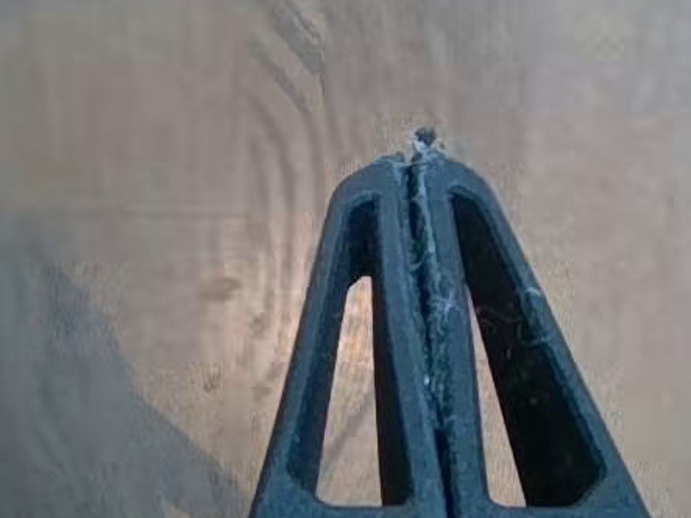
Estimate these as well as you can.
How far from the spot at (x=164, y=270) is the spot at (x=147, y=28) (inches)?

roughly 4.6 in

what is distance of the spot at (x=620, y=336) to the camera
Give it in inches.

Roughly 19.1 in.

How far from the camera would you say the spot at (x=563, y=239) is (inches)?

Close to 18.4 in.

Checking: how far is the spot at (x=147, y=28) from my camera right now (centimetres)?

Roughly 43.7 cm from the viewpoint.

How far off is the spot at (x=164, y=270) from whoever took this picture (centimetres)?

Estimated at 48.7 cm.

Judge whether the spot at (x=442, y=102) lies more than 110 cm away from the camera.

no

